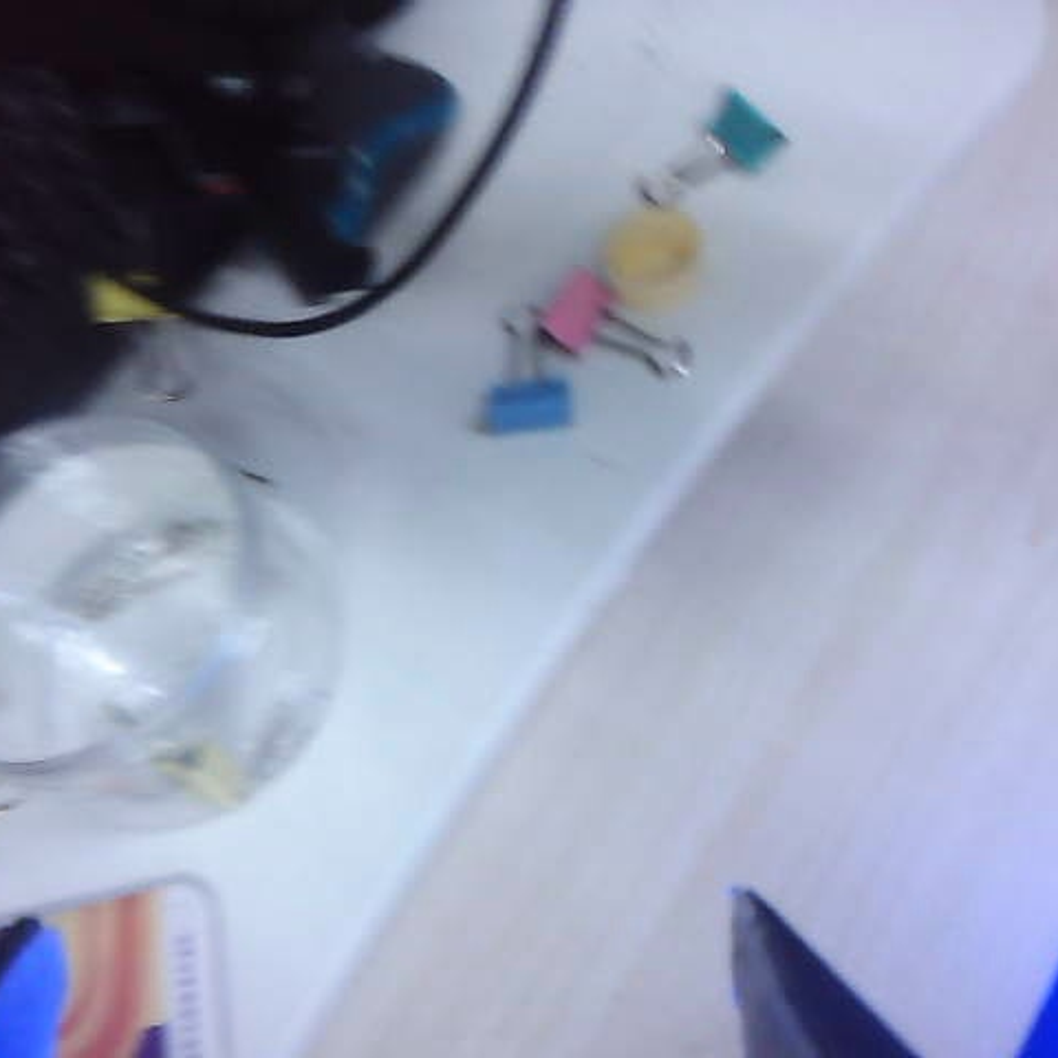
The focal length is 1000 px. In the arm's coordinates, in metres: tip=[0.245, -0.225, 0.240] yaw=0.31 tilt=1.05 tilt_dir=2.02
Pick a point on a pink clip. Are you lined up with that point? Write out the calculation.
Pink clip: pixel (571, 318)
Spot straight below the gripper: (617, 1046)
Offset right in the image ≈ 0.000 m
Offset up in the image ≈ 0.210 m
Image right, in the arm's axes = (cos(yaw), sin(yaw)) = (cos(0.31), sin(0.31)) = (0.952, 0.305)
Image up, in the arm's axes = (-sin(yaw), cos(yaw)) = (-0.305, 0.952)
Move = offset right × image right + offset up × image up = 0.000 × (0.952, 0.305) + 0.210 × (-0.305, 0.952) = (-0.064, 0.200) m
Goal = tip + move = (0.245, -0.225) + (-0.064, 0.200) = (0.181, -0.025) m
Length of the move = √((-0.064)² + 0.200²) = 0.210 m
Lined up (within 0.02 m)? 0.210 ≥ 0.02, so no
